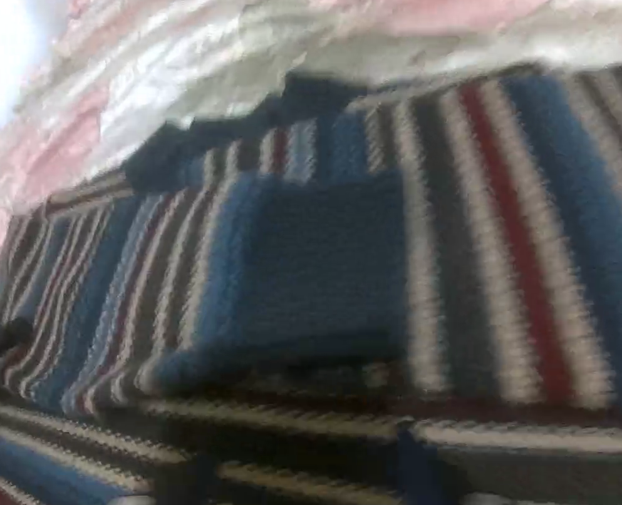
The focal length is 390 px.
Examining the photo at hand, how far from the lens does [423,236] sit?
0.148m

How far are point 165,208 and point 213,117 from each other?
9.8 centimetres

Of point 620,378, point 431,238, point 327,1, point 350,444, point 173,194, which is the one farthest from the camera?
point 327,1

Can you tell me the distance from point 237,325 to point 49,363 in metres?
0.152

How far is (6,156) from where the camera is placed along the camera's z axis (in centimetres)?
51.7

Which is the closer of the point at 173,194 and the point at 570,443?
the point at 570,443

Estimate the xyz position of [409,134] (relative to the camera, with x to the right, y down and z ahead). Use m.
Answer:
(0.048, -0.059, 0.179)

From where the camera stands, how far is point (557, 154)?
0.134 meters

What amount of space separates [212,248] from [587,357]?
16.7cm

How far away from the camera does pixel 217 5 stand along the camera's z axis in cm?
40.7

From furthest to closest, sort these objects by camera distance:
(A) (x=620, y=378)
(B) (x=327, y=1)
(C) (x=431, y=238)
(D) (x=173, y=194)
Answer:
(B) (x=327, y=1), (D) (x=173, y=194), (C) (x=431, y=238), (A) (x=620, y=378)

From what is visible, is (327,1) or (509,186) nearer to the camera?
(509,186)

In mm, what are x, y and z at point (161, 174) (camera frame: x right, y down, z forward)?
(-108, -61, 265)

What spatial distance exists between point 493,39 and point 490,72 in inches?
1.92

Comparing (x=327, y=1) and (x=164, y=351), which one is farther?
(x=327, y=1)

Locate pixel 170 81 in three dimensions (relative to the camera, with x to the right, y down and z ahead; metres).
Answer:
(-0.131, -0.171, 0.329)

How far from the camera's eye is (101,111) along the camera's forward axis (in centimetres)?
36.7

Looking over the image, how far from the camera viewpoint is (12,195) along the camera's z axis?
397 mm

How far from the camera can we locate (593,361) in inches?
3.71

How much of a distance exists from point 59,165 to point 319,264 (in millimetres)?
373

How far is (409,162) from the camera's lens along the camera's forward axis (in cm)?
17.1

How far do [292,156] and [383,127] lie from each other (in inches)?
2.03

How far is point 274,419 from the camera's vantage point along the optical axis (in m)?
0.140
